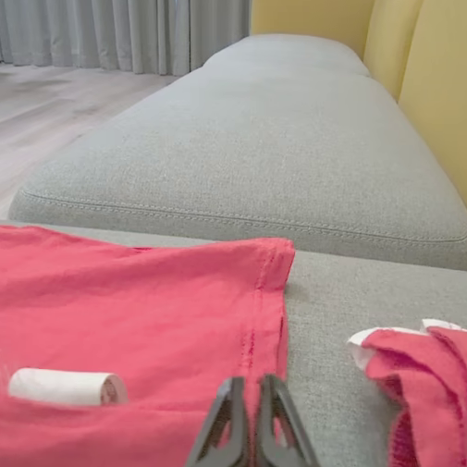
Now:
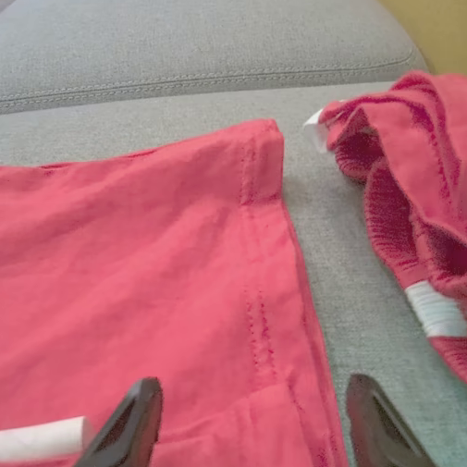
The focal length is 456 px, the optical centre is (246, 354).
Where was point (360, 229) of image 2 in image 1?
[383, 453]
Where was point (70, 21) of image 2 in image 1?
[168, 146]
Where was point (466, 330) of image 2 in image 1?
out of view
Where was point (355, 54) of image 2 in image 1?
[415, 226]
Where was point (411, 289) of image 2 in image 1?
out of view
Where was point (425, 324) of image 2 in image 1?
out of view
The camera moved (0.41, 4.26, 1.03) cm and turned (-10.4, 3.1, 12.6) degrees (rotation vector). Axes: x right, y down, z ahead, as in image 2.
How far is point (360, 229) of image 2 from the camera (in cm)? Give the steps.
In image 1: (383, 453)
Lens distortion: small
With the camera's turn undone = (383, 453) rotated by (10.4, -3.1, -12.6) degrees = (363, 340)
Shift in y = 340 − 229 = 111 px
Pixels from centre = 340 − 354 = -14 px
Depth = (focal length × move down − pixels from centre × move ahead) / shift = (456 × 4.26 − (-14) × 1.03) / 111 = (1942.56 − (-14.42)) / 111 = 1956.98 / 111 = 17.6 cm
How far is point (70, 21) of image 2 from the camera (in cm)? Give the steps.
In image 1: (168, 146)
Lens distortion: too large to triangulate
Depth by eye ≈ 49.0 cm
